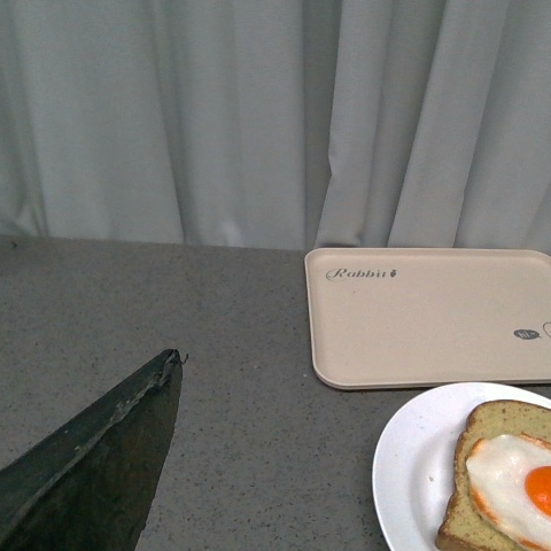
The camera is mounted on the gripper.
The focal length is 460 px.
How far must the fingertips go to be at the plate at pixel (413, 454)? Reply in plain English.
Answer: I estimate 0.309 m.
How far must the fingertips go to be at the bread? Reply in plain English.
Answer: I estimate 0.269 m.
